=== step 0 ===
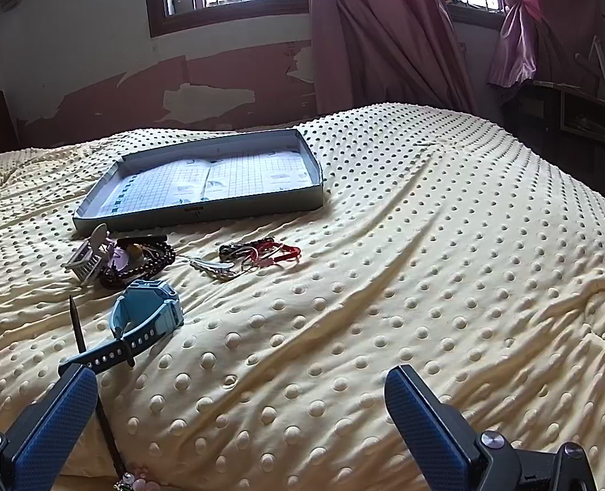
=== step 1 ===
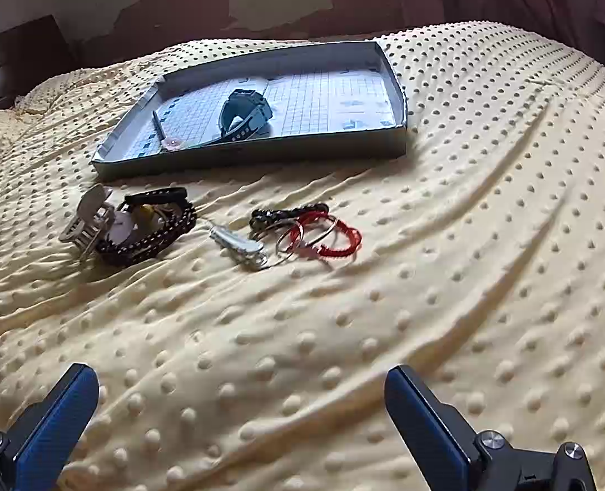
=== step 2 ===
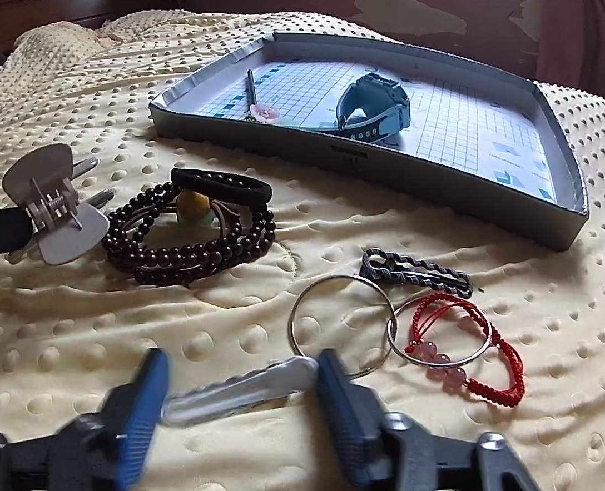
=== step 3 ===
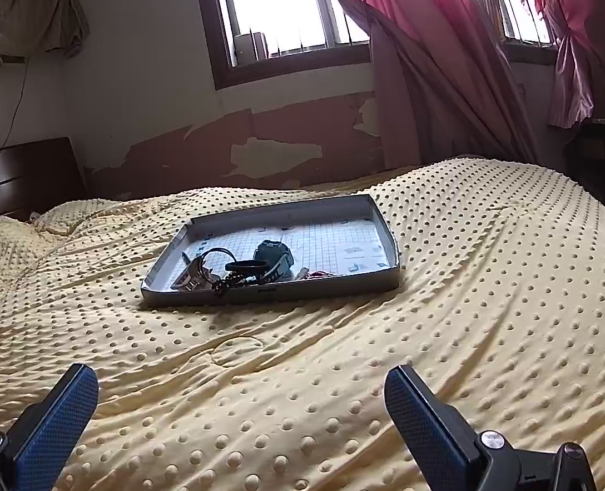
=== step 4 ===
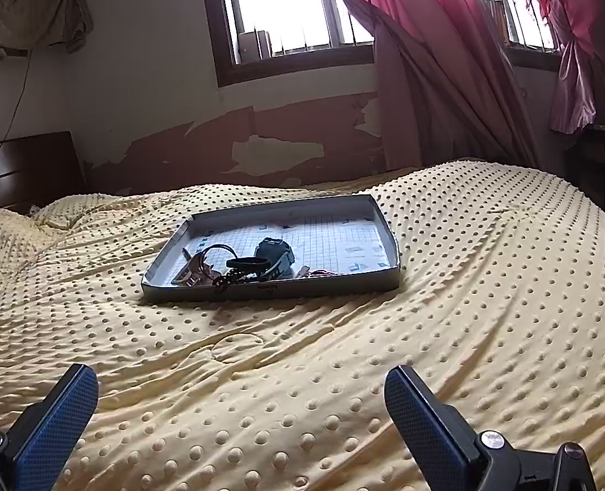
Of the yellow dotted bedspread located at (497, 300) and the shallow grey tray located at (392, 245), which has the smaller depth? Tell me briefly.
The yellow dotted bedspread is closer.
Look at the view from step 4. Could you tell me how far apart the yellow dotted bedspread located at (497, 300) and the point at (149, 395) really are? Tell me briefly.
approx 35.7 cm
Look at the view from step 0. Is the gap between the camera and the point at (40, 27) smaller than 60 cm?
nope
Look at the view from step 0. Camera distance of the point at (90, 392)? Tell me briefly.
Approximately 9.1 cm.
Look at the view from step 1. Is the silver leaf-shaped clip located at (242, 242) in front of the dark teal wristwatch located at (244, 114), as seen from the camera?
yep
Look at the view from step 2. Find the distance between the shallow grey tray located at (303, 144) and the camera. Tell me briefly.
Close to 21.3 cm.
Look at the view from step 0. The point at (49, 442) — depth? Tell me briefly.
About 5.9 cm.
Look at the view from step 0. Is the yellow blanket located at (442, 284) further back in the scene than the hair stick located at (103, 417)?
yep
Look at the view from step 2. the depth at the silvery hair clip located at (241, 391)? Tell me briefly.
About 10.5 cm from the camera.
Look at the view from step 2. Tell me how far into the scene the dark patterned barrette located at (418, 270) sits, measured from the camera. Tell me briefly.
Roughly 15.6 cm.
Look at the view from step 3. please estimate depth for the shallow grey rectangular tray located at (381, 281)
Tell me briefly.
Close to 40.3 cm.
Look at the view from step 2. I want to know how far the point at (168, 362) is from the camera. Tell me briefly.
It's 11.6 cm away.
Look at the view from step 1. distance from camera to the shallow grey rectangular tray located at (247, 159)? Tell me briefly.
Somewhere near 31.2 cm.
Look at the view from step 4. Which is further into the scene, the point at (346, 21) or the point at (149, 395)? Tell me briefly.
Looks like the point at (346, 21).
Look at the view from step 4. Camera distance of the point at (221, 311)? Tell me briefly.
Close to 39.1 cm.
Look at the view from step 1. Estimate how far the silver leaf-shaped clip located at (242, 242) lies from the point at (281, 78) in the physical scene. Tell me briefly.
That's roughly 32.4 cm.
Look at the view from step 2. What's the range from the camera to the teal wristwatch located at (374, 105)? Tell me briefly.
It's 24.7 cm away.
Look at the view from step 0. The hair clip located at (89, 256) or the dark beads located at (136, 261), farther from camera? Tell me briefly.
The dark beads lies farther out.
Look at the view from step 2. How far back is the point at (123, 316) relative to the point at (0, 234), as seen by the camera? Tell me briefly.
Roughly 3.5 cm.
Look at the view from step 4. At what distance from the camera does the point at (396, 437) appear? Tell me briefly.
Roughly 20.4 cm from the viewpoint.
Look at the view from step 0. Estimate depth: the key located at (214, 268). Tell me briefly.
It's 31.7 cm away.
